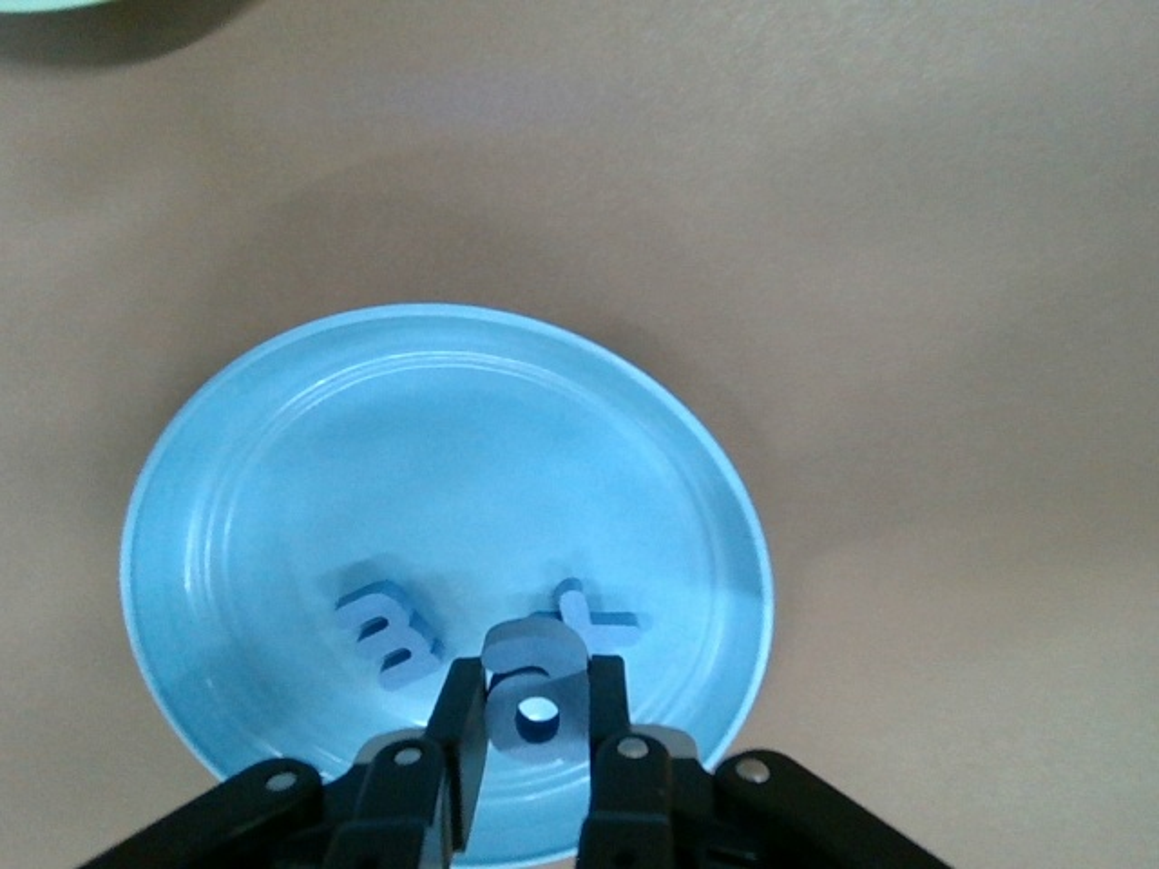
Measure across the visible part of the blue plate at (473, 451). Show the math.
Real size ≈ 18.6 cm
Opposite edges: (124, 550), (757, 526)
Apparent size = √((757 − 124)² + (550 − 526)²) = 633 px
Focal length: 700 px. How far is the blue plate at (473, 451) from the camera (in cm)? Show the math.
Distance from the camera = focal length × real size ÷ apparent size = 700 × 18.6 ÷ 633 = 20.6 cm
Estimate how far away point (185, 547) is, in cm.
21.7
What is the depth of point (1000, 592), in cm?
24.0
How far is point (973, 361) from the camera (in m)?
0.21
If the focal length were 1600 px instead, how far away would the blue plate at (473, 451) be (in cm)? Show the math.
Distance from the camera = focal length × real size ÷ apparent size = 1600 × 18.6 ÷ 633 = 47.0 cm
